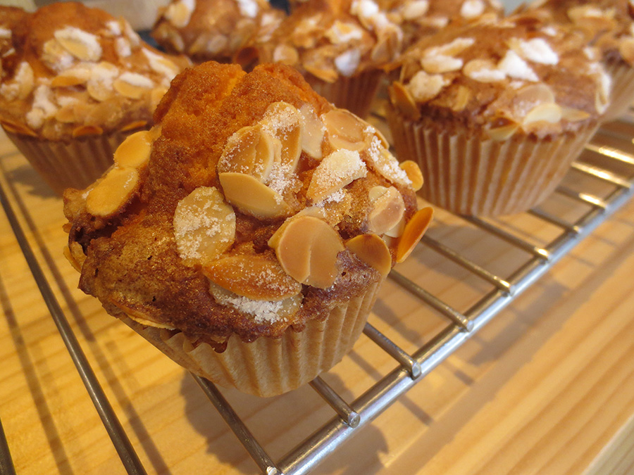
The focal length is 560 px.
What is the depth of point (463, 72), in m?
0.184
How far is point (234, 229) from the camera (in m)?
0.115
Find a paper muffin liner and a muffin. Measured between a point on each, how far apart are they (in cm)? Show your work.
Paper muffin liner: at (271, 353), depth ~ 12.8 cm
Muffin: at (245, 228), depth ~ 11.6 cm
Difference in the image plane ~ 2.9 cm
Depth difference = 12.8 - 11.6 = 1.2 cm
Straight-line distance = sqrt(difference in the image plane**2 + depth difference**2) = sqrt(2.9**2 + 1.2**2) = 3.1 cm
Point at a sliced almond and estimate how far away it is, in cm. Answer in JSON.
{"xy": [253, 277], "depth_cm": 10.9}
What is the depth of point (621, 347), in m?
0.169
